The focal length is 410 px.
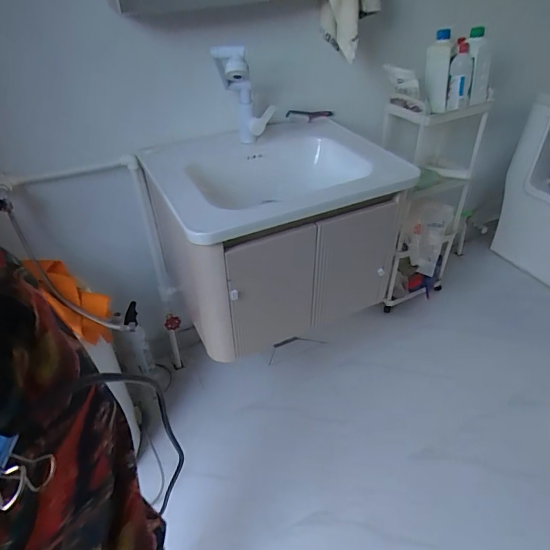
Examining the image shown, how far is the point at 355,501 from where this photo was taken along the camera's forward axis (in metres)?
1.164

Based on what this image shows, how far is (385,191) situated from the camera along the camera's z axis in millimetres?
966

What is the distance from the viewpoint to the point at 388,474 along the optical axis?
4.018 ft

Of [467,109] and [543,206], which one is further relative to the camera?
[543,206]

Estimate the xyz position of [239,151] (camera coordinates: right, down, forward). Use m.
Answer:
(-0.103, -0.357, 1.192)

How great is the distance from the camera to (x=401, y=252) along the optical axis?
151.0 cm

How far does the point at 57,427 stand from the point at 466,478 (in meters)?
1.315

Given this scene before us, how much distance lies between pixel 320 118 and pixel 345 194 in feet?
1.537

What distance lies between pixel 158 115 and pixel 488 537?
1444 mm

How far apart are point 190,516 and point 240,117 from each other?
1.096m

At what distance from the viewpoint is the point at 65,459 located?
0.690ft

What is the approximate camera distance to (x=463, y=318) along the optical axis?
1682 mm

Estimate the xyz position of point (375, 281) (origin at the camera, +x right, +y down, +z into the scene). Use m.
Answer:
(0.295, 0.019, 1.219)

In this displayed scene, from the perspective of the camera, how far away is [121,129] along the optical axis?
114.2 cm

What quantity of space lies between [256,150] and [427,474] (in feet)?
3.509

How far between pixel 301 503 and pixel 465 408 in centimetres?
64.8

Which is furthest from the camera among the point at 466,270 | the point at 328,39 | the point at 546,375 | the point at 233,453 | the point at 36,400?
the point at 466,270

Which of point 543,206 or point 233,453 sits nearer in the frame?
point 233,453

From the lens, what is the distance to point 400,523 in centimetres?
111.2

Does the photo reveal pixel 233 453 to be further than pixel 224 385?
No

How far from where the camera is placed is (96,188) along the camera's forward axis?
47.47 inches

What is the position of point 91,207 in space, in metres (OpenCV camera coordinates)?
(-0.556, -0.204, 1.254)

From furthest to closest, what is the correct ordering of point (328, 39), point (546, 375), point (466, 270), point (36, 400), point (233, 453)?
1. point (466, 270)
2. point (546, 375)
3. point (233, 453)
4. point (328, 39)
5. point (36, 400)
